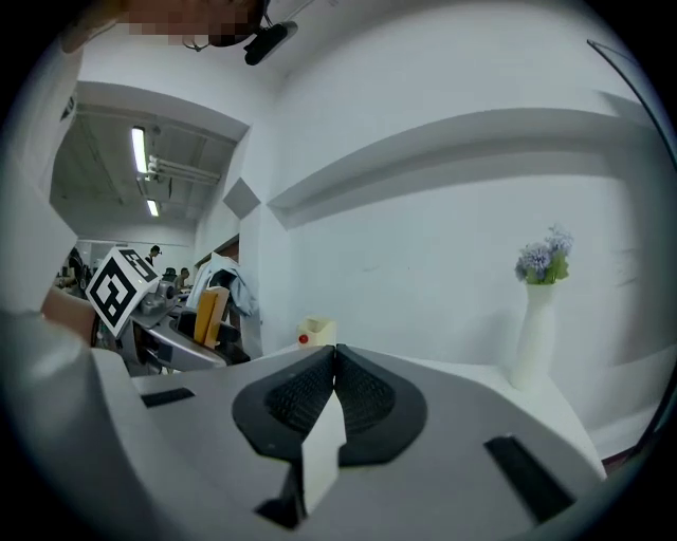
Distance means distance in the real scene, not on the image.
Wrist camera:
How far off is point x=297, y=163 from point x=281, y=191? About 18.7 cm, straight-line.
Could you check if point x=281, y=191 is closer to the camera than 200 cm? yes
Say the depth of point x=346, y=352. Approximately 8.7 cm.
